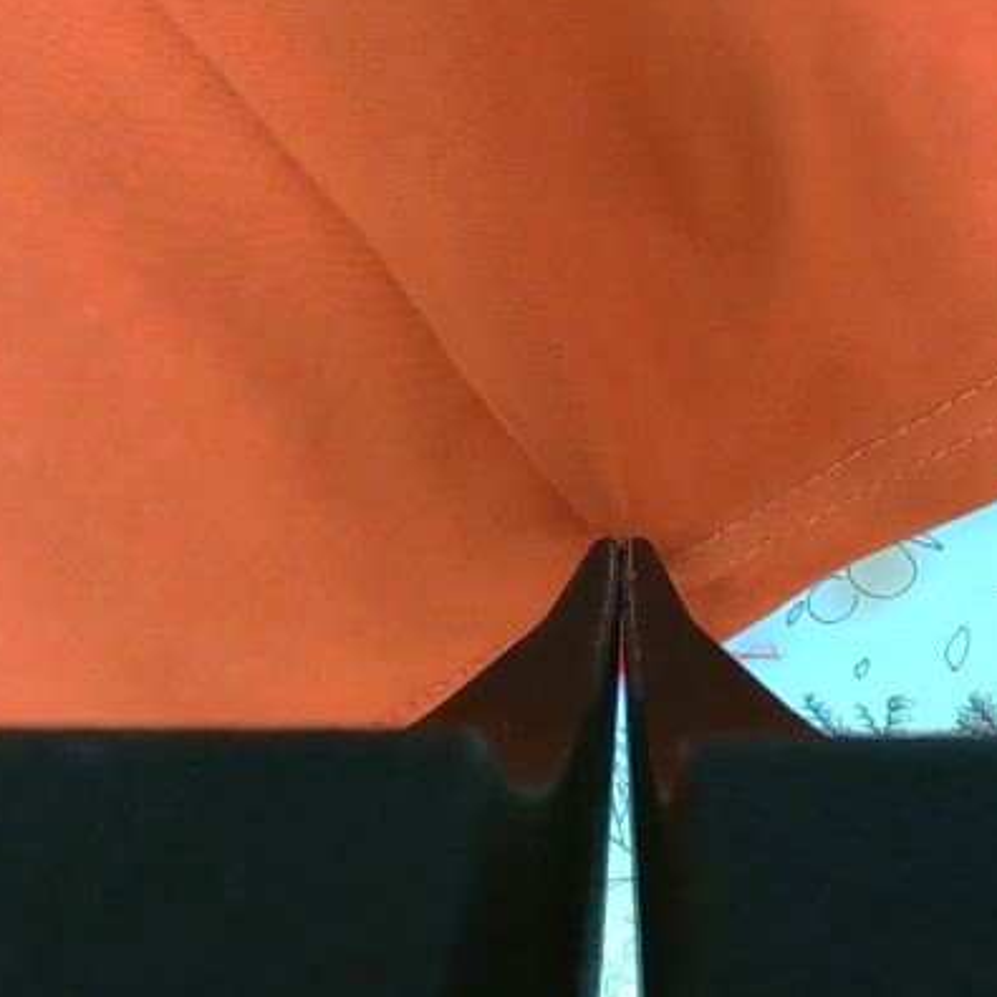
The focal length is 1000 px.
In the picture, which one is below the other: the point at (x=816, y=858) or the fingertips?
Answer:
The point at (x=816, y=858).
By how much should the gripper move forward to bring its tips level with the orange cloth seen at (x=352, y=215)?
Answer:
Approx. 2.6 centimeters.
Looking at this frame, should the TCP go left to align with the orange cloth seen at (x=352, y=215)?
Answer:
Yep.
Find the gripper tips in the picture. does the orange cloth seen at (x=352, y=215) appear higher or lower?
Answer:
Higher.
